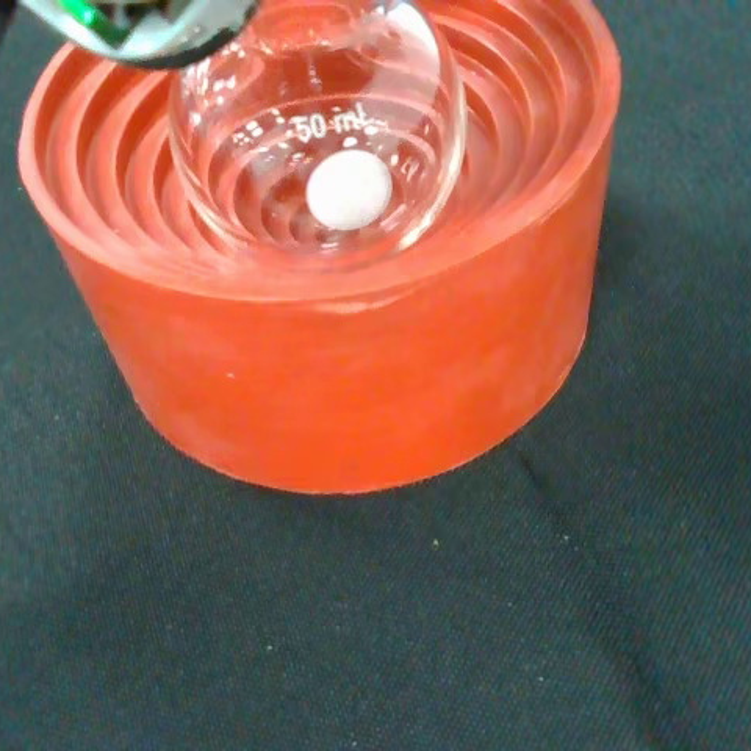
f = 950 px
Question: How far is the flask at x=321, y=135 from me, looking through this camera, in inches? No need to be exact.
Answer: 6 in

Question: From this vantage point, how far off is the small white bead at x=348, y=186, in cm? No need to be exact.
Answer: 14 cm

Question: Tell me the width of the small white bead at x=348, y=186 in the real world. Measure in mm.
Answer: 13 mm

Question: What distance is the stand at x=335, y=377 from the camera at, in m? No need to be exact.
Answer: 0.14 m

